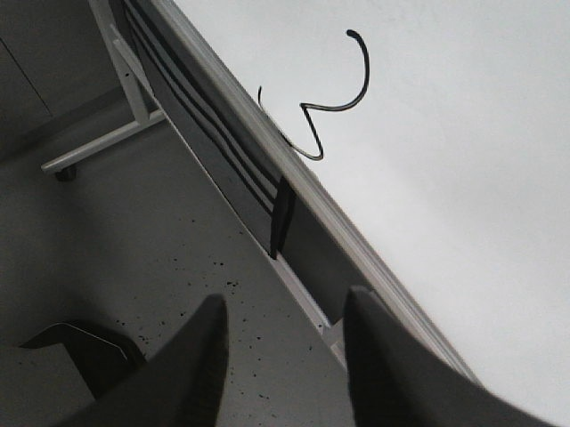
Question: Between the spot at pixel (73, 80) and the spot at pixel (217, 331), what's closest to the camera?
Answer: the spot at pixel (217, 331)

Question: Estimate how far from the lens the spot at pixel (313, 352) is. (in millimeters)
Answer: 1058 mm

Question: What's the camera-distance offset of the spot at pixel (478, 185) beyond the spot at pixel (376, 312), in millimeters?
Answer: 153 mm

